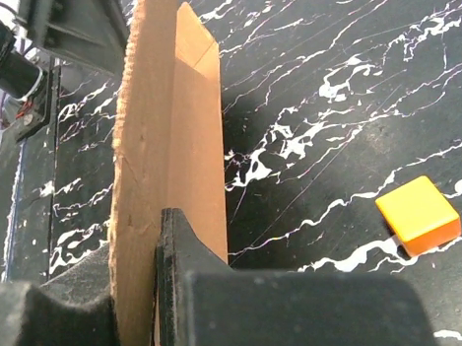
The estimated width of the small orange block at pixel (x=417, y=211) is 2.9 cm.
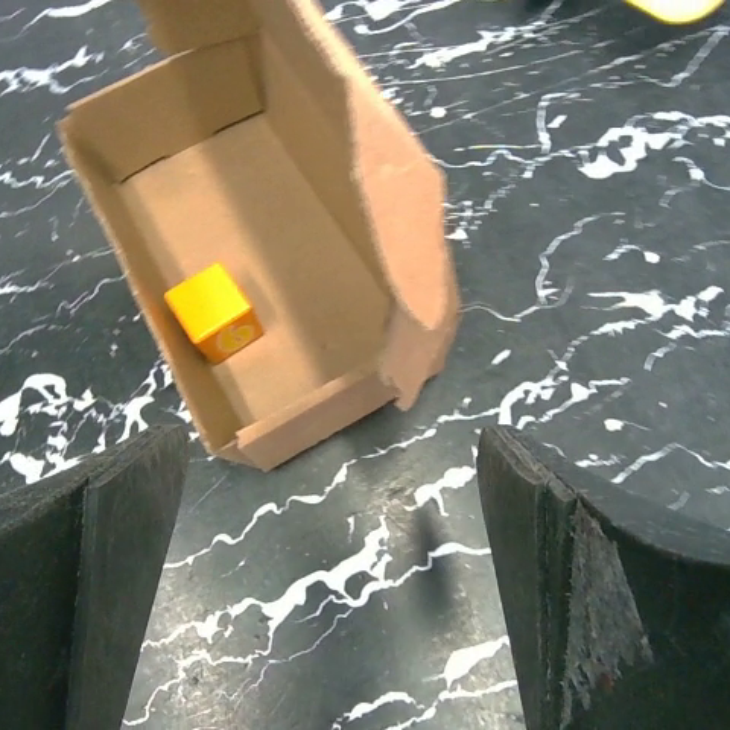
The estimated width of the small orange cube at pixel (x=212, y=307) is 2.9 cm.
